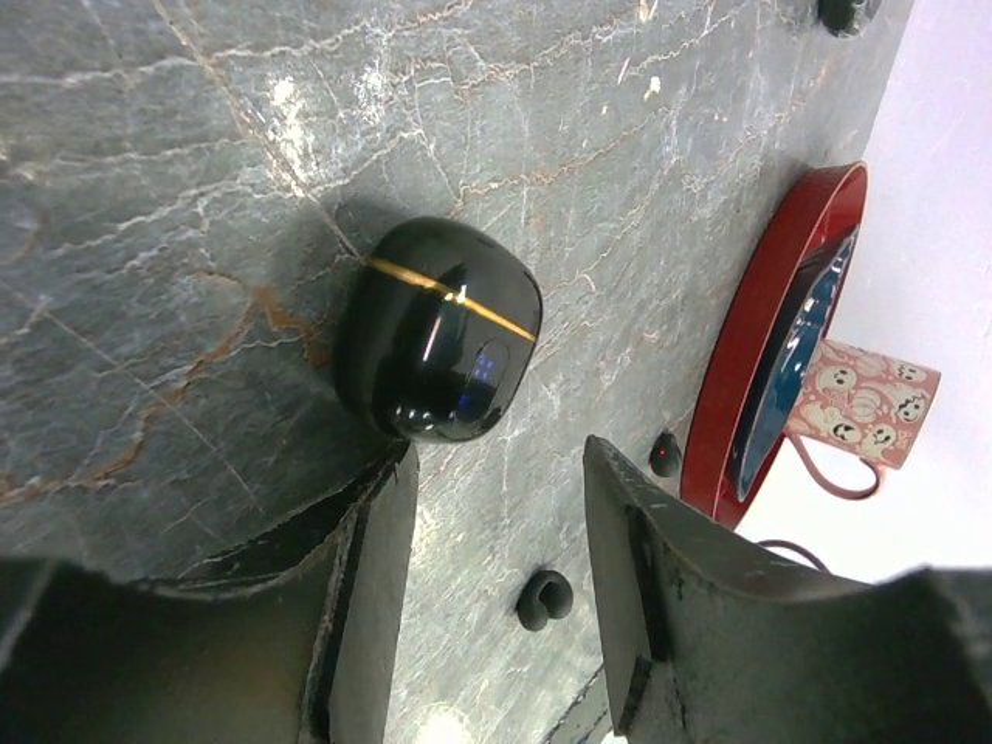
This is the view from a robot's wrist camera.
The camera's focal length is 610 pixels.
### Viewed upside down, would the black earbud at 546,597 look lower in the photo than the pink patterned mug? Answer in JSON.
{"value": "no"}

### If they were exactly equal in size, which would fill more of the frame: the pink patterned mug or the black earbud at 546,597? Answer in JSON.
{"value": "the black earbud"}

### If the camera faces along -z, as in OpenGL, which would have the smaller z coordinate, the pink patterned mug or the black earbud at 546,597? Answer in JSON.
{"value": "the pink patterned mug"}

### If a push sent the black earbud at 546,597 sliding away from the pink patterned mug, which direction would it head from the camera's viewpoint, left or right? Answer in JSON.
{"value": "left"}

